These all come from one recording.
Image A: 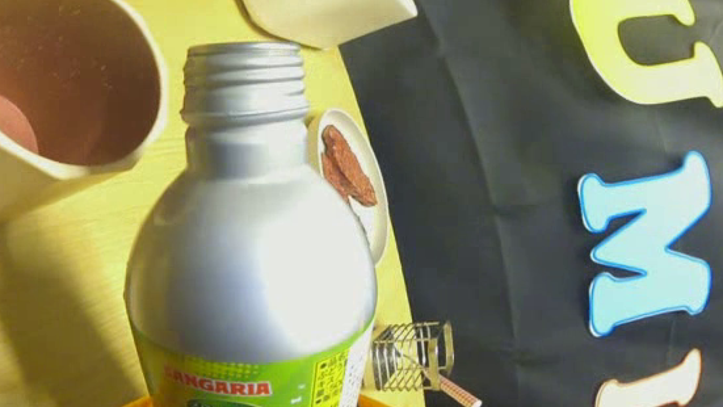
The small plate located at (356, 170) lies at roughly 50.4 cm from the camera.
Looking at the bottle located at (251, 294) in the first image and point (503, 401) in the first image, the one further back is point (503, 401) in the first image.
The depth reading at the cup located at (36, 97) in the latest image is 16.1 cm.
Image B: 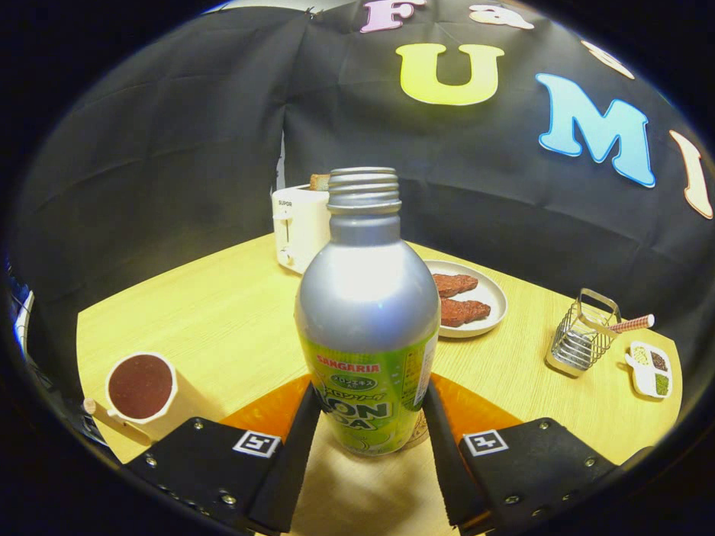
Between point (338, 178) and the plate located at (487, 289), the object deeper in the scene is the plate located at (487, 289).
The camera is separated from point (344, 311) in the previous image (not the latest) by 8.7 cm.
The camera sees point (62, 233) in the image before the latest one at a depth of 18.8 cm.
